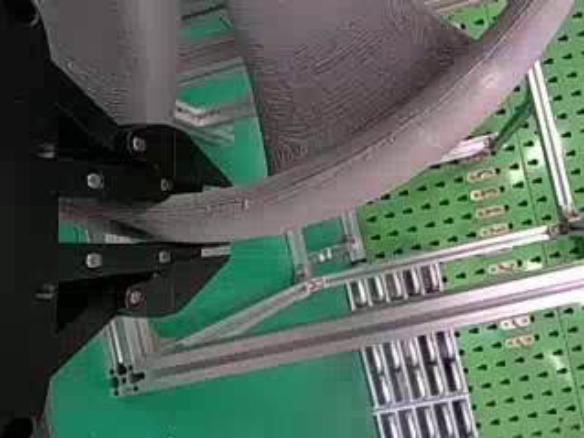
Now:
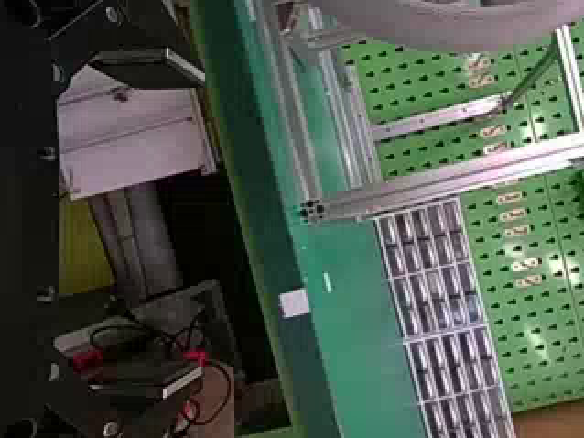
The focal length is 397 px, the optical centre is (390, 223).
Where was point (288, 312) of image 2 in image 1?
out of view
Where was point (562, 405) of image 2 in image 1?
out of view
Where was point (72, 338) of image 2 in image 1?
out of view
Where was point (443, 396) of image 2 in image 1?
out of view
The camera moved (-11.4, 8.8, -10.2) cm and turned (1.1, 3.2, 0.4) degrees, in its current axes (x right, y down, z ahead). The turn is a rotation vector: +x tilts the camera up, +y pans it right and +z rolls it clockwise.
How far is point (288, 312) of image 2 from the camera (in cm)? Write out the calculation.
In image 1: out of view, so can't triangulate
Depth ≈ 30.4 cm
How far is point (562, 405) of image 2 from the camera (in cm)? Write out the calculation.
In image 1: out of view, so can't triangulate
Depth ≈ 116.9 cm
